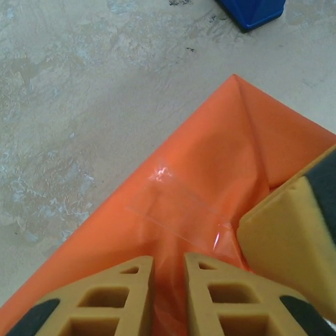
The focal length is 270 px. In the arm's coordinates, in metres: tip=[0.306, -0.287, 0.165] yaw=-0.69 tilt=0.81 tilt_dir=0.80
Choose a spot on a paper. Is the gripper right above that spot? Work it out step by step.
Paper: pixel (224, 154)
Spot straight below the gripper: (167, 265)
Gap right in the picture ~ 0.022 m
Gap up in the picture ~ 0.041 m
Picture right, in the arm's axes = (cos(yaw), sin(yaw)) = (cos(-0.69), sin(-0.69)) = (0.771, -0.637)
Picture up, in the arm's axes = (-sin(yaw), cos(yaw)) = (0.637, 0.771)
Move = gap right * picture right + gap up * picture up = 0.022 * (0.771, -0.637) + 0.041 * (0.637, 0.771) = (0.043, 0.018) m
New position = tip + move = (0.306, -0.287) + (0.043, 0.018) = (0.349, -0.269) m
Length of the move = sqrt(0.043**2 + 0.018**2) = 0.047 m
Lined up (within 0.02 m)? 0.047 >= 0.02, so no
